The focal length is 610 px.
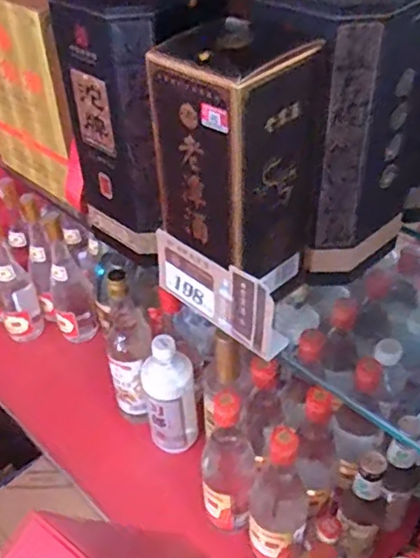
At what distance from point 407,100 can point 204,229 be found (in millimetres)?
217

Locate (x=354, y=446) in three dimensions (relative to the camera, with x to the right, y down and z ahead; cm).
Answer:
(19.2, 22.4, 82.0)

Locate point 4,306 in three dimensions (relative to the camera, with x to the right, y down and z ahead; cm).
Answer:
(-40.1, 5.4, 116.2)

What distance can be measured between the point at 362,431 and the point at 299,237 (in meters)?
0.347

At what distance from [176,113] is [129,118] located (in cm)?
8.5

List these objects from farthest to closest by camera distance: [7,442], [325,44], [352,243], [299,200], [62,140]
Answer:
[7,442] → [62,140] → [352,243] → [299,200] → [325,44]

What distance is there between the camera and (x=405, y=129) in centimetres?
59.4

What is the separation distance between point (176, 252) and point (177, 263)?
0.042ft

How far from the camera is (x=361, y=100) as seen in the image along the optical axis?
0.532 m

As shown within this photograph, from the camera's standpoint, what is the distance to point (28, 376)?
48.20 inches

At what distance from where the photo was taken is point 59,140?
0.750m

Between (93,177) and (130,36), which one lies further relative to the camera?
(93,177)

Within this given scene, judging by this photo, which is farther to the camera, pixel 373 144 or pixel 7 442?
pixel 7 442

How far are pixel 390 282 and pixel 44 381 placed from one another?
2.302 ft

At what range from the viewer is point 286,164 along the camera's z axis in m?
0.536

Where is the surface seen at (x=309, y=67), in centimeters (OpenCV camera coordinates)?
(7.9, -17.0, 49.9)

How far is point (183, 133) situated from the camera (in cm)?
52.1

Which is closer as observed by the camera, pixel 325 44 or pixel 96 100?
pixel 325 44

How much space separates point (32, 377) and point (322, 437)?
68.8 centimetres

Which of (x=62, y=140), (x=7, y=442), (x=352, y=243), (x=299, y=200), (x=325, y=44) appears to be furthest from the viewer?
(x=7, y=442)

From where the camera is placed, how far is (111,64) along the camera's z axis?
55.2 cm

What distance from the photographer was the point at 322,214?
604 mm

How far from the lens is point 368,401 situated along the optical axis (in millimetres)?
789
